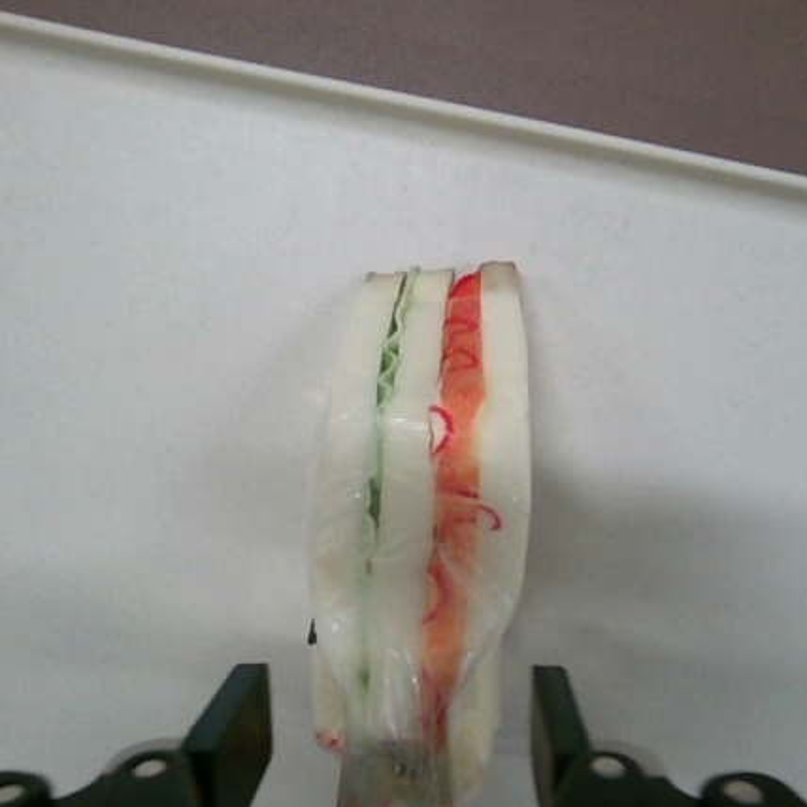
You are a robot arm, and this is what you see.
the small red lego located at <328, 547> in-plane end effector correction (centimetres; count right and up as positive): Small red lego not visible.
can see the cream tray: Yes.
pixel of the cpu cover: Cpu cover not found.
